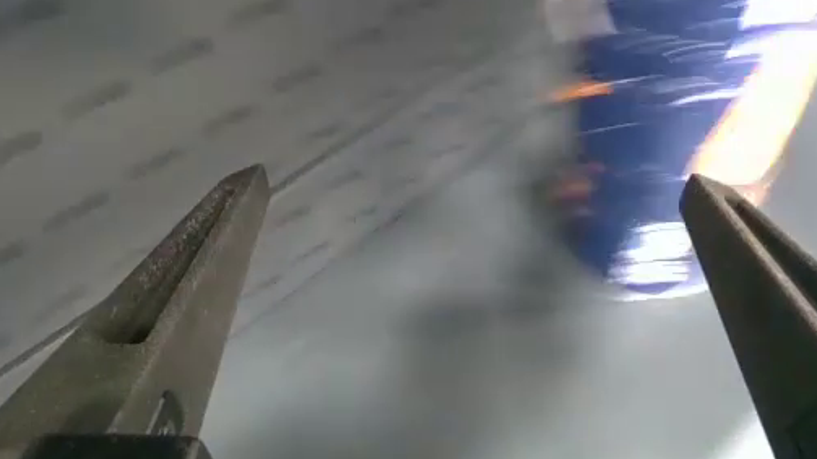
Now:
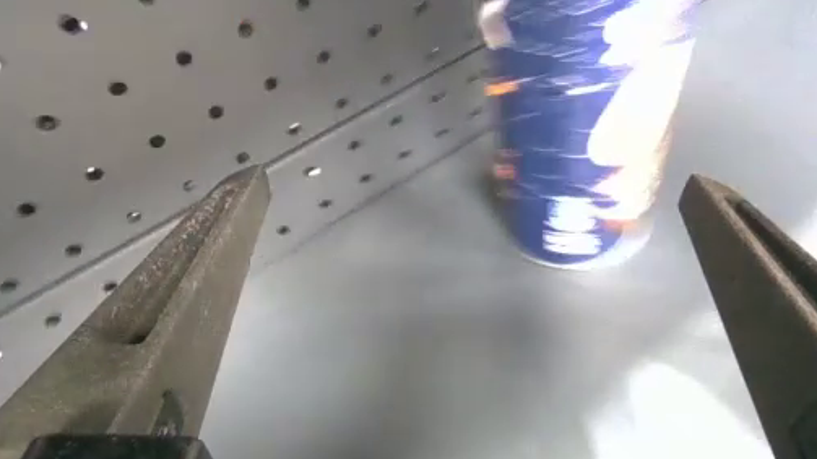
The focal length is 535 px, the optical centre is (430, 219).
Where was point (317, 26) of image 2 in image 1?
[358, 1]
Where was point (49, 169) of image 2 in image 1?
[24, 202]
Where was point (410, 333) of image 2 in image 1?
[469, 373]
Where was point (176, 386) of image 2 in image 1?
on the gripper
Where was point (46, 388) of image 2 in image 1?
on the gripper
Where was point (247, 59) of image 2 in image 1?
[268, 51]
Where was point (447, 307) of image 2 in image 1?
[510, 339]
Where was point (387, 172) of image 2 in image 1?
[426, 175]
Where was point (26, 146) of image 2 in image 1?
out of view
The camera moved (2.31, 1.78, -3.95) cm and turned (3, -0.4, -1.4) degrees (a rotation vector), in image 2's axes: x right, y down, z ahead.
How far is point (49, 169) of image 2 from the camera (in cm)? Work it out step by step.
Match in image 1: (24, 202)
Lens distortion: small
Corrected for the turn = (24, 202) rotated by (-3, 0.4, 1.4) degrees = (30, 220)
Disparity in y = 220 - 169 = 51 px
Pixels from centre = 220 - 219 = 1 px
Depth = (focal length * move down - pixels from centre * move ahead) / disparity = (535 * 1.78 - 1 * (-3.95)) / 51 = (952.3 - (-3.95)) / 51 = 956.25 / 51 = 18.8 cm
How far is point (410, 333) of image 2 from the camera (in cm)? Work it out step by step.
Match in image 1: (469, 373)
Lens distortion: small
Corrected for the turn = (469, 373) rotated by (-3, 0.4, 1.4) degrees = (469, 405)
Disparity in y = 405 - 333 = 72 px
Pixels from centre = 405 - 219 = 186 px
Depth = (focal length * move down - pixels from centre * move ahead) / disparity = (535 * 1.78 - 186 * (-3.95)) / 72 = (952.3 - (-734.7)) / 72 = 1687 / 72 = 23.4 cm
